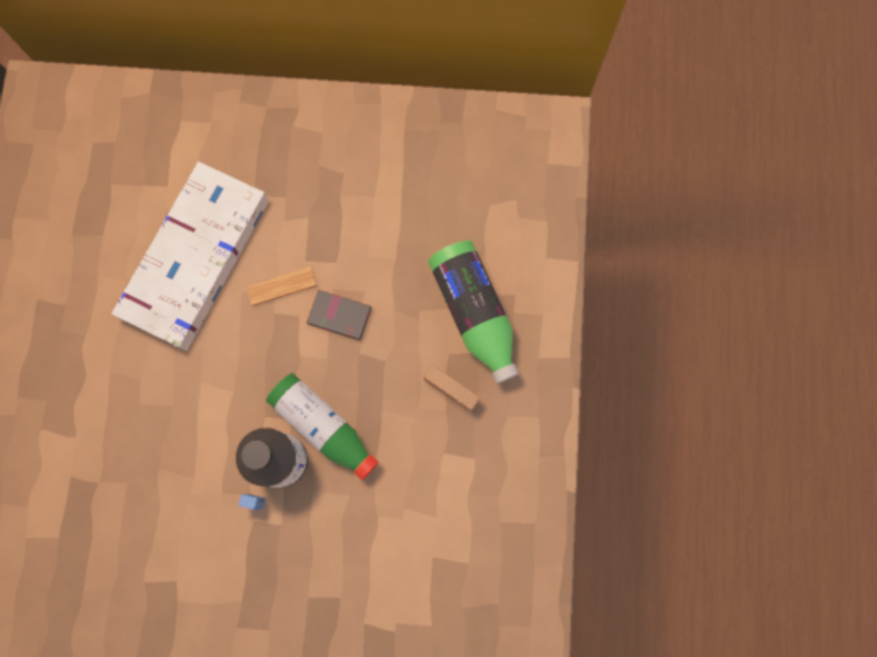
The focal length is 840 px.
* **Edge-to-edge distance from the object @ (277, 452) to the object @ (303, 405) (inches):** 0.3
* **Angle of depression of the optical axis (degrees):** 79
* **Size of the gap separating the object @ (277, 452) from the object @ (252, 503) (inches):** 0.6
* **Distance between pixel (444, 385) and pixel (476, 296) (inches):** 4.5
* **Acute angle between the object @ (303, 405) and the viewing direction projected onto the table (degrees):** 48
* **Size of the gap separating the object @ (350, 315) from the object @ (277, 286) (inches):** 0.3
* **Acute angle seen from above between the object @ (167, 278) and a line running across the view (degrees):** 64
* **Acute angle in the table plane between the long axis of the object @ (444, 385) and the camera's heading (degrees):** 55
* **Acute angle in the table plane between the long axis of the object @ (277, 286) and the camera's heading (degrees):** 72
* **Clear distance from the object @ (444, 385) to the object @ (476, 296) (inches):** 1.1
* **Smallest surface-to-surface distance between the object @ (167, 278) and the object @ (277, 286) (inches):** 1.2
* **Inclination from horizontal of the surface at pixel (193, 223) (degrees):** 0
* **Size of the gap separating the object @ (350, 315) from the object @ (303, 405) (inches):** 2.6
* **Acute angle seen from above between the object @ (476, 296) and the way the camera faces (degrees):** 24
